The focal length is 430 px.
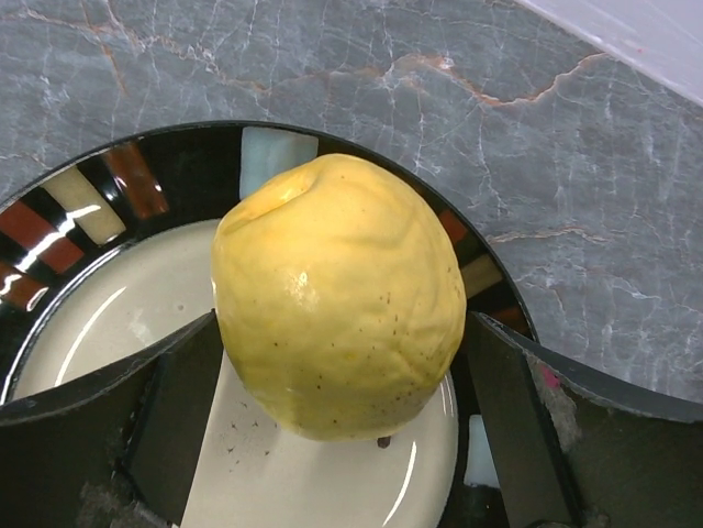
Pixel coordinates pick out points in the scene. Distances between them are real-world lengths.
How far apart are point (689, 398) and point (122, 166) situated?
255mm

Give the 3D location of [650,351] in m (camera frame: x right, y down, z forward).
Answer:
(0.136, 0.039, 0.192)

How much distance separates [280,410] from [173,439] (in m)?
0.027

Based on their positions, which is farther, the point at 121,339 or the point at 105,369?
the point at 121,339

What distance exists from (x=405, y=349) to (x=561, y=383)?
0.034 meters

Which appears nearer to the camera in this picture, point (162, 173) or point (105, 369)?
point (105, 369)

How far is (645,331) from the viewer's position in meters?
0.192

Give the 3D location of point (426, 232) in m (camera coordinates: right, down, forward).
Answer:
(0.020, -0.008, 0.110)

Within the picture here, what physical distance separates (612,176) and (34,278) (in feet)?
0.775

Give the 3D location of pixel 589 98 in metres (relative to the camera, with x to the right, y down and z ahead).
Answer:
(0.110, -0.076, 0.195)

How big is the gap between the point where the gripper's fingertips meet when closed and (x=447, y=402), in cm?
5.4

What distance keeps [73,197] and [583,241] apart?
20.3 cm

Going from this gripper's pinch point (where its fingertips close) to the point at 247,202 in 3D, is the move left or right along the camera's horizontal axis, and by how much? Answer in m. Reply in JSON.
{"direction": "left", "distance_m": 0.025}

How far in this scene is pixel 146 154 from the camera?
14.5 centimetres

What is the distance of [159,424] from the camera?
99 mm

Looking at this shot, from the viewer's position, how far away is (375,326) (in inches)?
3.82

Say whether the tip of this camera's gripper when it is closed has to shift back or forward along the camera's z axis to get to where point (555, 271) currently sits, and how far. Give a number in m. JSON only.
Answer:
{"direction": "forward", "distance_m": 0.039}

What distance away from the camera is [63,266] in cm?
14.6

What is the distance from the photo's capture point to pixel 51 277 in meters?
0.146

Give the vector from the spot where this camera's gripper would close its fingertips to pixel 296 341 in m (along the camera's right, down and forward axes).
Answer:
(-0.010, -0.004, -0.053)

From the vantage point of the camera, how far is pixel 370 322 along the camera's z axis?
9.7cm

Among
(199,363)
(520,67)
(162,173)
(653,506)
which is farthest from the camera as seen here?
(520,67)

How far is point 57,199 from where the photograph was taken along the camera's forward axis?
5.55 inches

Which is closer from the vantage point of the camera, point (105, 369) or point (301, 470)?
point (105, 369)

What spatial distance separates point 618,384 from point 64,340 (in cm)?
16.8

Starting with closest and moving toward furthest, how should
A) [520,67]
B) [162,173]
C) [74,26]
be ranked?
1. [162,173]
2. [74,26]
3. [520,67]

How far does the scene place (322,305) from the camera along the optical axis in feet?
0.311
